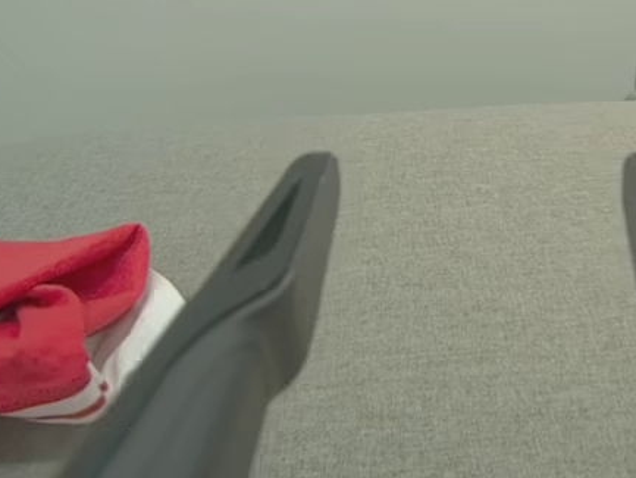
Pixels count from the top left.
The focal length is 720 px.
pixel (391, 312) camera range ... 12 in
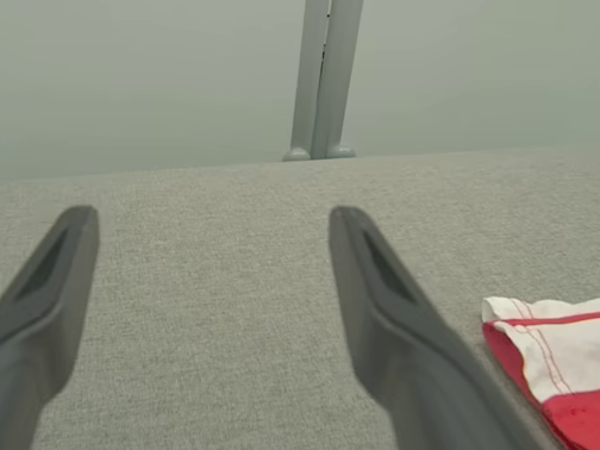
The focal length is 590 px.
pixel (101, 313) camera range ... 11 in
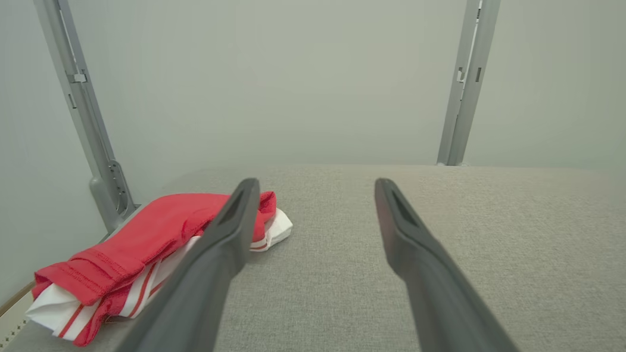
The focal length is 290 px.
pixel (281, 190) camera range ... 17 in
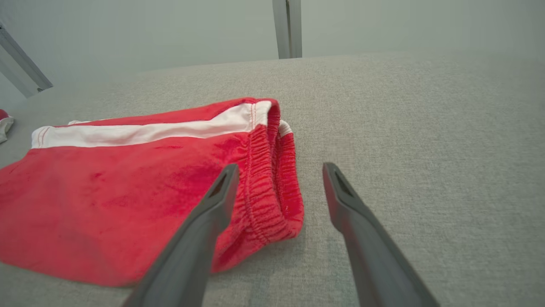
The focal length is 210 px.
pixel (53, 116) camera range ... 13 in
